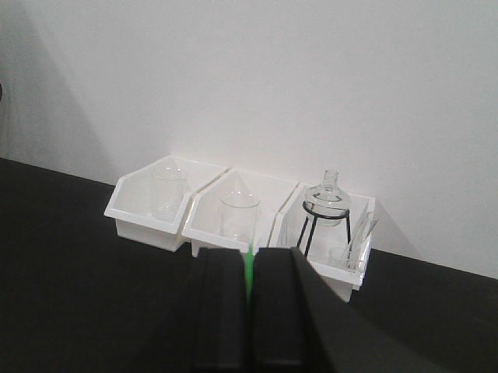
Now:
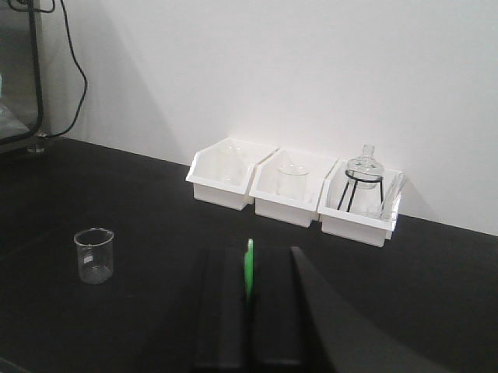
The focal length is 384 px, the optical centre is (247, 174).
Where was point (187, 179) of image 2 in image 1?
[106, 213]
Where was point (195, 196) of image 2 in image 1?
[119, 234]
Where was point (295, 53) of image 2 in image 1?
[244, 53]
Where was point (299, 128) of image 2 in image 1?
[252, 145]
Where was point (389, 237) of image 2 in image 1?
[357, 288]
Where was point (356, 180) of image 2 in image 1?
[316, 216]
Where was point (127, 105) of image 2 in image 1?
[50, 115]
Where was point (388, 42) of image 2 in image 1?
[355, 40]
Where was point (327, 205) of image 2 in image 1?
hidden
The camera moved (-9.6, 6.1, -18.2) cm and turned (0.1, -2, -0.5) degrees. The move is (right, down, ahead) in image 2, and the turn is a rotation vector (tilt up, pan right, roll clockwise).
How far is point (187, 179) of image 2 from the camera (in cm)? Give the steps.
Match in image 1: (106, 213)
Lens distortion: small
Corrected for the turn = (106, 213) rotated by (-0.1, 2, 0.5) degrees = (121, 212)
Parallax in x = 121 - 187 = -66 px
Pixels from centre = 121 - 247 = -126 px
Depth = (focal length * move right - pixels from centre * move ahead) / parallax = (384 * (-9.6) - (-126) * (-18.2)) / (-66) = (-3686.4 - 2293.2) / (-66) = -5979.6 / (-66) = 90.6 cm
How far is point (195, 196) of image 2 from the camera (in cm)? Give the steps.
Match in image 1: (119, 234)
Lens distortion: small
Corrected for the turn = (119, 234) rotated by (-0.1, 2, 0.5) degrees = (133, 233)
Parallax in x = 133 - 195 = -62 px
Pixels from centre = 133 - 247 = -114 px
Depth = (focal length * move right - pixels from centre * move ahead) / parallax = (384 * (-9.6) - (-114) * (-18.2)) / (-62) = (-3686.4 - 2074.8) / (-62) = -5761.2 / (-62) = 92.9 cm
